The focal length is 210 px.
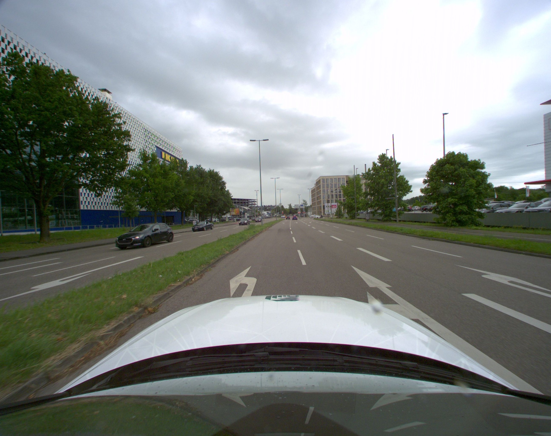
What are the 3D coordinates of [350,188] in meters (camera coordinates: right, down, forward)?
(16.35, -6.42, 47.64)

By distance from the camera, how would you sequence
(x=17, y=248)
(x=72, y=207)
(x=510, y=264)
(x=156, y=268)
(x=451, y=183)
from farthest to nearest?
(x=72, y=207) > (x=451, y=183) > (x=17, y=248) > (x=510, y=264) > (x=156, y=268)

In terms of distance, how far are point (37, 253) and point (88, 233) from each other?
1343 centimetres

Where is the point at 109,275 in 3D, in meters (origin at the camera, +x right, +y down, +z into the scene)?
(-4.41, 1.49, 5.35)

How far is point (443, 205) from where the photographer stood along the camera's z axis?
58.4 ft

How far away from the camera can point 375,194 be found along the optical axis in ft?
105

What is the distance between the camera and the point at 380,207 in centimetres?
3105

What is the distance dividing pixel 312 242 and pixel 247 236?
432 centimetres

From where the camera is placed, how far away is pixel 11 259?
35.7 feet

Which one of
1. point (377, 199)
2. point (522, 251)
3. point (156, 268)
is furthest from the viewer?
point (377, 199)

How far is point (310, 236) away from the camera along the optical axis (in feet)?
49.4

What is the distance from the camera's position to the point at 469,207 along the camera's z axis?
18270mm

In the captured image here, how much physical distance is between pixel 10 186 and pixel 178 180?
27.0 meters

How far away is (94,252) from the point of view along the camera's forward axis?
37.6 ft

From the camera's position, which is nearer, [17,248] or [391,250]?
[391,250]

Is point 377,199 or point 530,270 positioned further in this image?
point 377,199

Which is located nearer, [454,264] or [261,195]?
[454,264]

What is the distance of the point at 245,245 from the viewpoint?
10.8 m

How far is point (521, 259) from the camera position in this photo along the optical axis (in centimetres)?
676

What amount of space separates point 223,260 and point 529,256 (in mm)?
10728

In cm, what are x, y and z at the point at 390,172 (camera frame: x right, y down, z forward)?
(1656, -640, 3062)

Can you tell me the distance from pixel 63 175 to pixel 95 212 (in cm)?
2243

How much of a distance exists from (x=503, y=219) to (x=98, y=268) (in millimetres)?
30296
